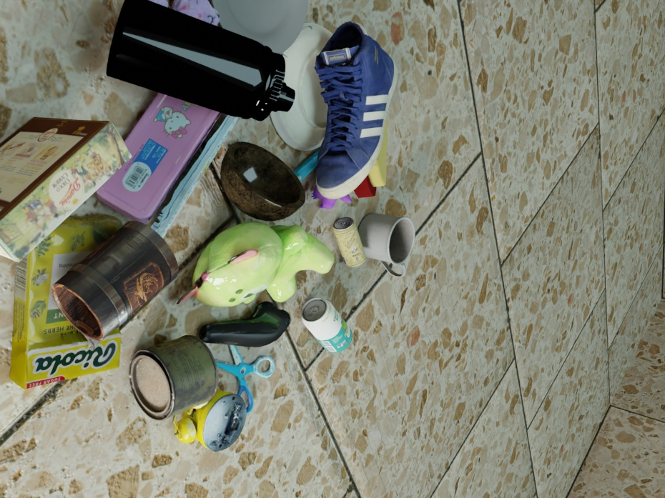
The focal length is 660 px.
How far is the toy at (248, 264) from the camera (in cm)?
87.8
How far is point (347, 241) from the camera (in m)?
1.066
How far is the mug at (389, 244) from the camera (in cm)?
114.0
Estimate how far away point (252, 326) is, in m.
0.911
